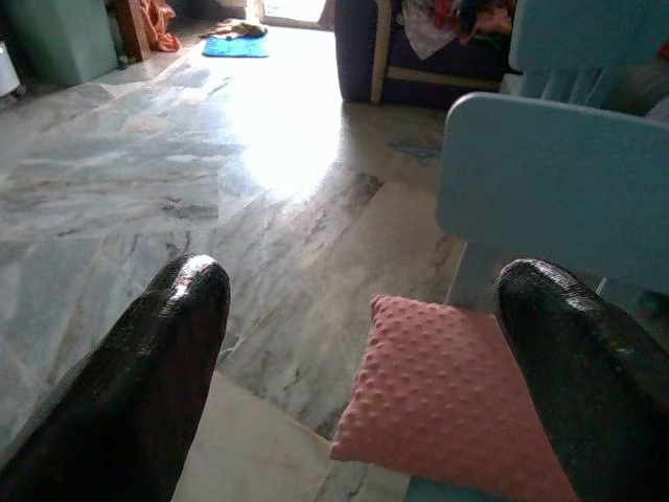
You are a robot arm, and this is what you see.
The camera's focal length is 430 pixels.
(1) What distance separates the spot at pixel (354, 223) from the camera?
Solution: 132.2 cm.
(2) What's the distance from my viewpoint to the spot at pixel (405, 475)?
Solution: 49.9 cm.
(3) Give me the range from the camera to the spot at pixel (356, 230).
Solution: 129.8 cm.
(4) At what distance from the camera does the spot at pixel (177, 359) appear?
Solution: 7.3 cm.
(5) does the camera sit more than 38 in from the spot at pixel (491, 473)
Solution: No.
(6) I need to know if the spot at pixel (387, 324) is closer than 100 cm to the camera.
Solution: Yes.
